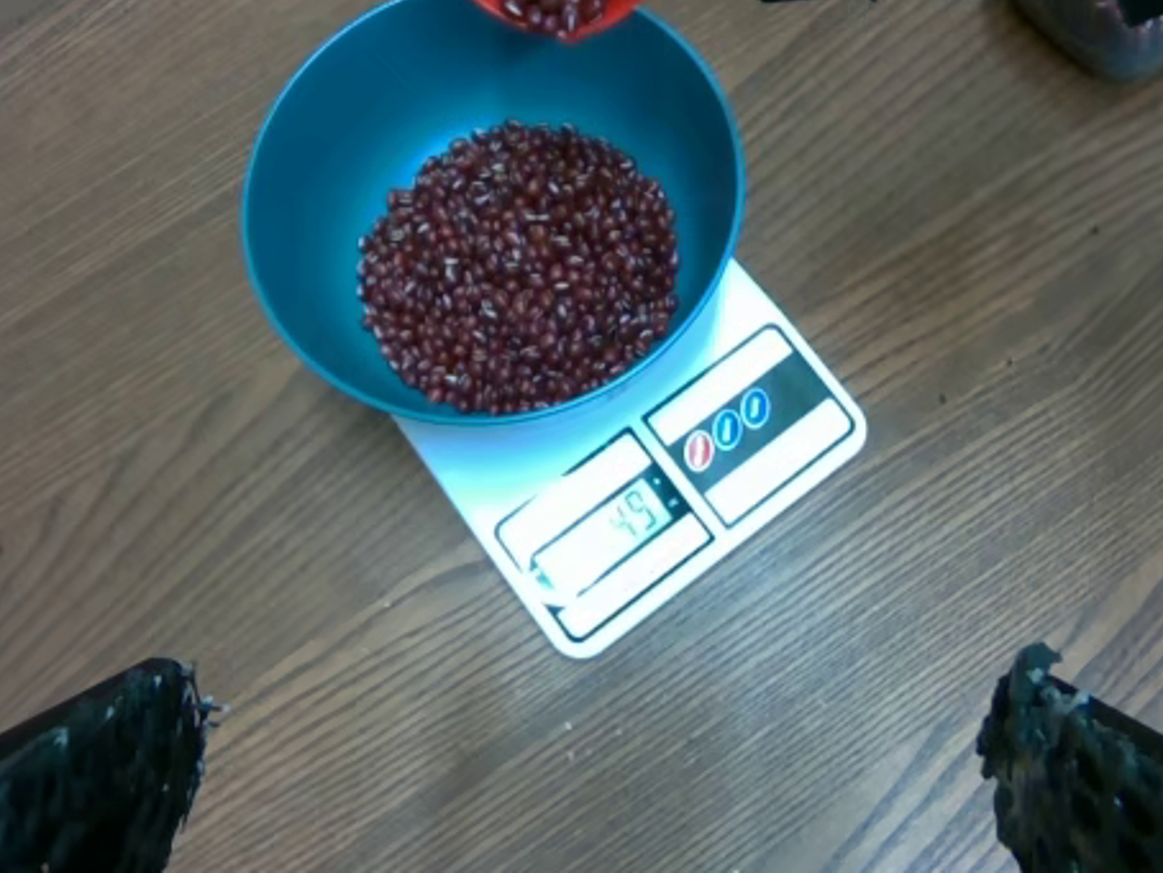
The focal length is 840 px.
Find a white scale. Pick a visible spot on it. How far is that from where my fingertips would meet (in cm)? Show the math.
Where the fingertips would meet: at (597, 708), depth ≈ 9.5 cm
White scale: at (610, 492), depth ≈ 32.9 cm
Forward = object depth - fingertip depth = 32.9 - 9.5 = 23.4 cm
Right of the fingertips ≈ 0.3 cm
Down from the fingertips ≈ -0.3 cm
Distance = √(forward² + right² + down²) = √(23.4² + 0.3² + (-0.3)²) = 23.4 cm
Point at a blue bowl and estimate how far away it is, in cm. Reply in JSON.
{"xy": [429, 70], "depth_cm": 32.3}
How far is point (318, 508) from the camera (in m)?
0.354
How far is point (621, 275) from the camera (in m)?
0.316
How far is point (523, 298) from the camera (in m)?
0.311
